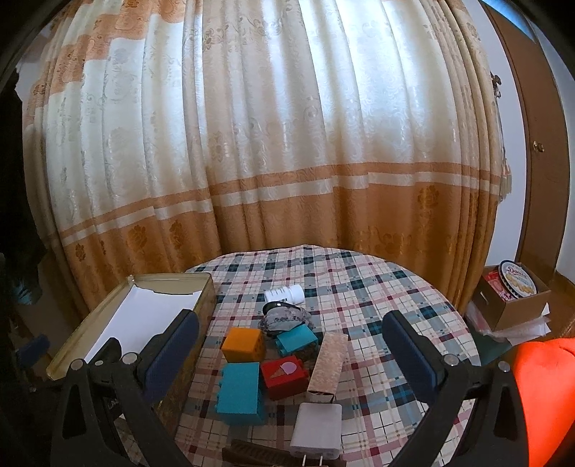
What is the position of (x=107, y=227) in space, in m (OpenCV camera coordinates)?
(-0.659, -0.074, 0.595)

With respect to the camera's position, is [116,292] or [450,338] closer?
[450,338]

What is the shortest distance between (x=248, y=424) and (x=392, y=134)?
0.68 metres

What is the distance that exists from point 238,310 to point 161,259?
515 millimetres

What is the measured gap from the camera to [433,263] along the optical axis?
644mm

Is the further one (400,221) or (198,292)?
(400,221)

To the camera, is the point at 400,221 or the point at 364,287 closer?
the point at 364,287

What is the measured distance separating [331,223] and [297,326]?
13.01 inches

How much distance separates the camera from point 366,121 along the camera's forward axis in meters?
0.52

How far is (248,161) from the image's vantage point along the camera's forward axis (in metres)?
0.51

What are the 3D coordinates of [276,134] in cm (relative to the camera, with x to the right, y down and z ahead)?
(-3.3, -27.1, 48.2)

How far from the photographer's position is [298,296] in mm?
325

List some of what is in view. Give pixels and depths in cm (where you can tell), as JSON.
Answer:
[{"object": "plaid cloth", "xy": [377, 298], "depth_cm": 32.1}, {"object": "tan patterned box", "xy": [329, 361], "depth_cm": 18.9}, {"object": "red block", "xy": [283, 375], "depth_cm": 19.0}, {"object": "blue cookie tin", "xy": [518, 283]}, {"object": "orange block", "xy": [242, 343], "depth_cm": 22.5}, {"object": "white charger", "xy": [316, 433], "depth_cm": 13.1}]

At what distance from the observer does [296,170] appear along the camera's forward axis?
0.52 meters

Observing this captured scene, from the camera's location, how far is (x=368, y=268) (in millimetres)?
399

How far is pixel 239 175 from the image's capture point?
531 millimetres

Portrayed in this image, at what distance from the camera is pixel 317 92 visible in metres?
0.41

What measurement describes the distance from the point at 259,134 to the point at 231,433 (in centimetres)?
55.2
